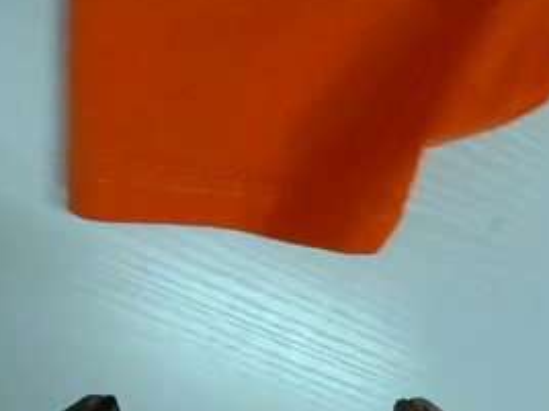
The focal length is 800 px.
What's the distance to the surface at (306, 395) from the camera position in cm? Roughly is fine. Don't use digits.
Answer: twenty-nine centimetres
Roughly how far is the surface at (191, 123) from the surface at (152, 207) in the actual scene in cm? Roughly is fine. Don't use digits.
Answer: three centimetres
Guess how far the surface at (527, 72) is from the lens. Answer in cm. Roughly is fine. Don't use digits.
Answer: twenty-four centimetres
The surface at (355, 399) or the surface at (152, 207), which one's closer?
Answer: the surface at (152, 207)
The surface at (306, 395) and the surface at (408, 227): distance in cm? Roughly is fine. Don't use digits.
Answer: seven centimetres
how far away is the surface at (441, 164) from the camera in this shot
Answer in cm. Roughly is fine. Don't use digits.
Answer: twenty-six centimetres
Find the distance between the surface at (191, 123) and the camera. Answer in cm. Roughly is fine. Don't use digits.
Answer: twenty-four centimetres
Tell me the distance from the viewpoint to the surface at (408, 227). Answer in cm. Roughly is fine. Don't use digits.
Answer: twenty-seven centimetres
